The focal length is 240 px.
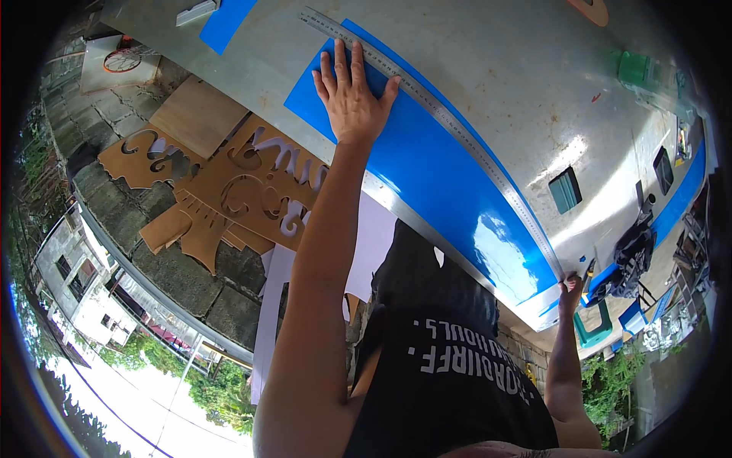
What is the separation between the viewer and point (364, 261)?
1228 mm

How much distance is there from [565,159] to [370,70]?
0.410 metres

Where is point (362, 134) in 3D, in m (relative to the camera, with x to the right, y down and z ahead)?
(-0.007, -0.146, 0.349)

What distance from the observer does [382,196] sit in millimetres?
468

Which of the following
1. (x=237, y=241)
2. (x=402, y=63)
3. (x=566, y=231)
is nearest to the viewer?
(x=402, y=63)

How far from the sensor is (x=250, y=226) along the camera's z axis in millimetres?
960

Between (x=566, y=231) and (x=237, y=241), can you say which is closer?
(x=566, y=231)

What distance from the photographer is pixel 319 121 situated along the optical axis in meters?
0.377

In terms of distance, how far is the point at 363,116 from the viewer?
335 millimetres

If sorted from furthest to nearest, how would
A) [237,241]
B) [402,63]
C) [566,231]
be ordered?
[237,241] → [566,231] → [402,63]

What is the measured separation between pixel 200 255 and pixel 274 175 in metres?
0.570

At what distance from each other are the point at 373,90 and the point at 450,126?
0.472 ft

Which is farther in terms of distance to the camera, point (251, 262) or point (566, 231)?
point (251, 262)

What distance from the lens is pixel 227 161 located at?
1013mm

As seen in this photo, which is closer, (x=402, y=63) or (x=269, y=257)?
(x=402, y=63)

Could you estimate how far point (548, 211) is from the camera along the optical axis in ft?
1.343

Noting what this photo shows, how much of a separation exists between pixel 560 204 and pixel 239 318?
41.56 inches

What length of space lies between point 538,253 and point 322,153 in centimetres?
57.7

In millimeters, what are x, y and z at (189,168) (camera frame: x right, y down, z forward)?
(-879, -289, 888)

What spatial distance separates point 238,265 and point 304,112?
752 mm

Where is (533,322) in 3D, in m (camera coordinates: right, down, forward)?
(0.650, 0.374, 0.690)

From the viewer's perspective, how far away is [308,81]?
13.30 inches

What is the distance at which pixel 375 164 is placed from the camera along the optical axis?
434mm
